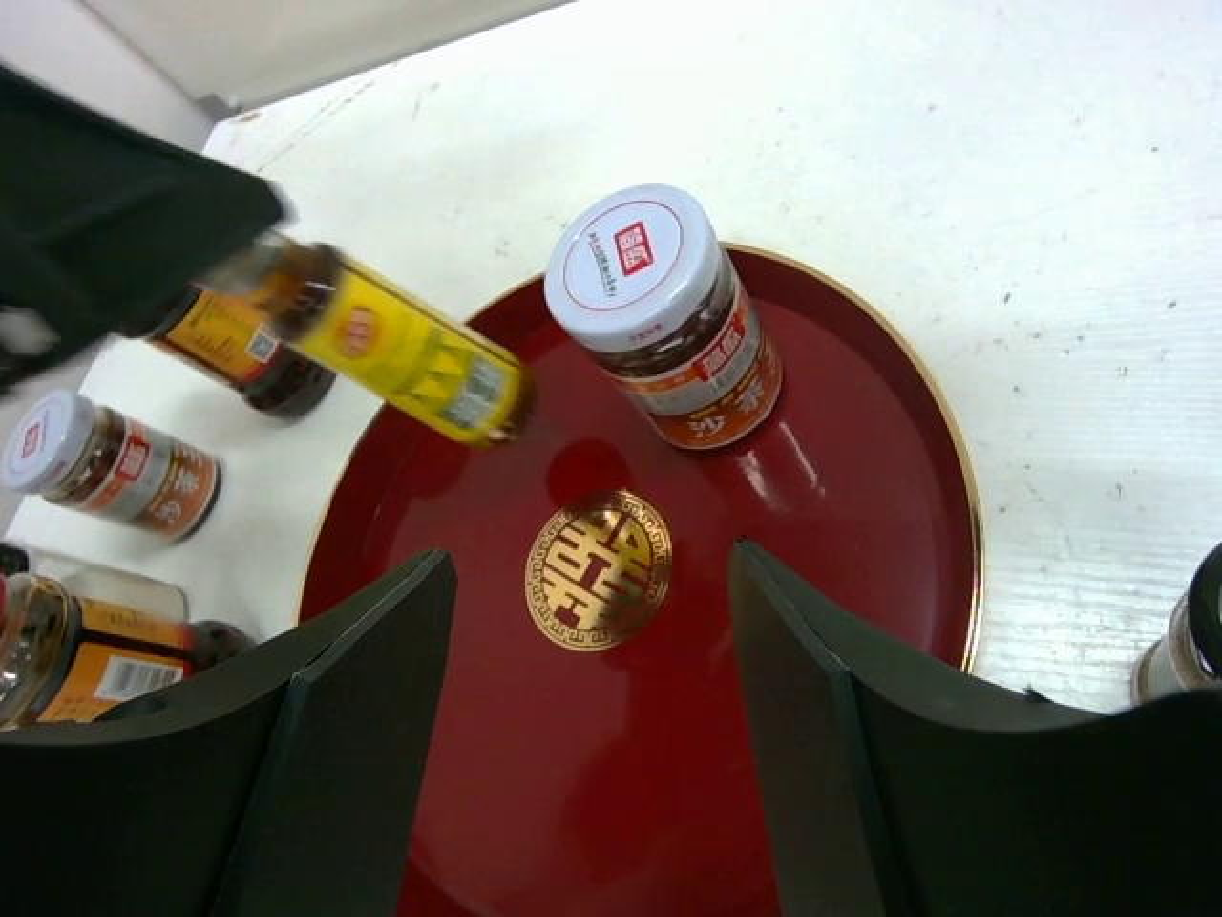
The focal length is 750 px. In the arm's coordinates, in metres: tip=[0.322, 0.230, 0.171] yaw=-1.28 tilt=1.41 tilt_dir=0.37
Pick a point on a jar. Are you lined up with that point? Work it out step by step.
Jar: at (642, 287)
Spot straight below the gripper: (797, 703)
Offset right in the picture ≈ -0.007 m
Offset up in the picture ≈ 0.113 m
Picture right, in the arm's axes = (cos(yaw), sin(yaw)) = (cos(-1.28), sin(-1.28)) = (0.287, -0.958)
Picture up, in the arm's axes = (-sin(yaw), cos(yaw)) = (0.958, 0.287)
Move = offset right · picture right + offset up · picture up = -0.007 · (0.287, -0.958) + 0.113 · (0.958, 0.287) = (0.106, 0.039) m
Target = tip + move = (0.322, 0.230) + (0.106, 0.039) = (0.428, 0.269) m
Distance to move = √(0.106² + 0.039²) = 0.113 m
Lined up (within 0.02 m)? 0.113 ≥ 0.02, so no
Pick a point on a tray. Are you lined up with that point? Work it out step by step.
Tray: at (587, 791)
Spot straight below the gripper: (797, 703)
Offset right in the picture ≈ -0.085 m
Offset up in the picture ≈ -0.024 m
Picture right, in the arm's axes = (cos(yaw), sin(yaw)) = (cos(-1.28), sin(-1.28)) = (0.287, -0.958)
Picture up, in the arm's axes = (-sin(yaw), cos(yaw)) = (0.958, 0.287)
Move = offset right · picture right + offset up · picture up = -0.085 · (0.287, -0.958) + (-0.024) · (0.958, 0.287) = (-0.047, 0.075) m
Target = tip + move = (0.322, 0.230) + (-0.047, 0.075) = (0.275, 0.305) m
Distance to move = √((-0.047)² + 0.075²) = 0.089 m
Lined up (within 0.02 m)? 0.089 ≥ 0.02, so no
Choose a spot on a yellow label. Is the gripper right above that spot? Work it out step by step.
Yellow label: at (447, 377)
Spot straight below the gripper: (797, 703)
Offset right in the picture ≈ -0.086 m
Offset up in the picture ≈ 0.106 m
Picture right, in the arm's axes = (cos(yaw), sin(yaw)) = (cos(-1.28), sin(-1.28)) = (0.287, -0.958)
Picture up, in the arm's axes = (-sin(yaw), cos(yaw)) = (0.958, 0.287)
Move = offset right · picture right + offset up · picture up = -0.086 · (0.287, -0.958) + 0.106 · (0.958, 0.287) = (0.077, 0.113) m
Target = tip + move = (0.322, 0.230) + (0.077, 0.113) = (0.399, 0.343) m
Distance to move = √(0.077² + 0.113²) = 0.137 m
Lined up (within 0.02 m)? 0.137 ≥ 0.02, so no
